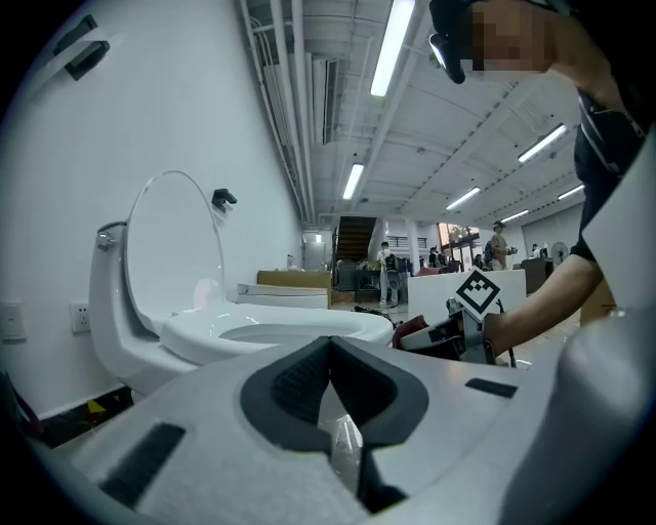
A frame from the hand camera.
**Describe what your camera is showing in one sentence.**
A gripper with black fingers is in front of a white toilet with its lid up against a white wall, while a person's arm reaches in on the right and other people stand in the large room behind.

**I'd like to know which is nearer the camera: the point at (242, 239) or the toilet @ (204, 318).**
the toilet @ (204, 318)

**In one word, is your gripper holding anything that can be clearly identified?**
No

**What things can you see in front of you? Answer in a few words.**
Toilet, people, ceiling lights, wall sockets, staircase, boxes

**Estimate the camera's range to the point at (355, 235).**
5.17 meters

